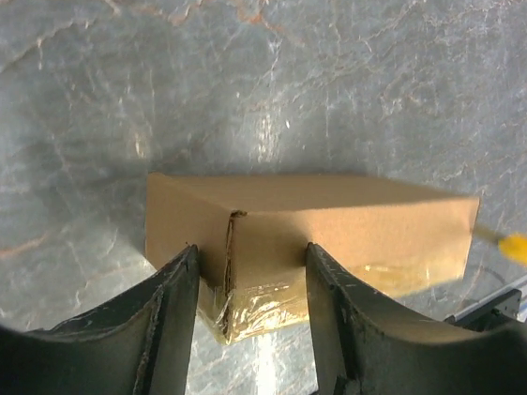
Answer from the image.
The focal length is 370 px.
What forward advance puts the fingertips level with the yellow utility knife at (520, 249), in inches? The yellow utility knife at (520, 249): 1.1in.
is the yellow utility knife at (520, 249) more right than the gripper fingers yes
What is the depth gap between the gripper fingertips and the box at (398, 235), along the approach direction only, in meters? Still 0.026m.
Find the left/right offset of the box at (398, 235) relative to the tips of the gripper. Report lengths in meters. Approximately 0.073m to the right.
